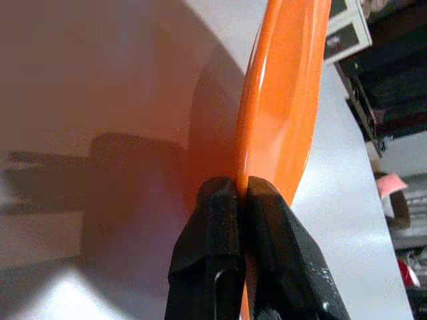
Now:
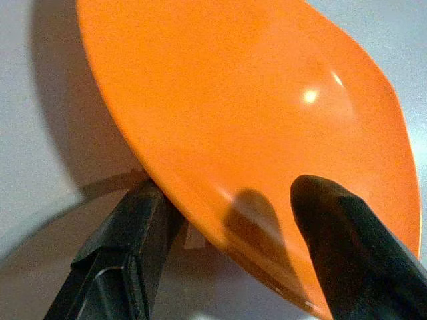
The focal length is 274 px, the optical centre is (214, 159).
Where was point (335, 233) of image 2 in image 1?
on the gripper
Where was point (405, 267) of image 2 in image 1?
on the gripper
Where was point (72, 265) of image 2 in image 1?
on the gripper
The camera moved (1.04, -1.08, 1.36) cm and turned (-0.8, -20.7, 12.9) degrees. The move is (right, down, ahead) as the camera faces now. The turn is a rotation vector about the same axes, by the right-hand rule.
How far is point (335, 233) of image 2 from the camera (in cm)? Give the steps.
Match in image 1: it moves with the camera, so can't triangulate
Depth by eye: about 7.3 cm
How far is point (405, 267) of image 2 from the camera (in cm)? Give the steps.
Match in image 1: it moves with the camera, so can't triangulate
Depth by eye: about 5.8 cm
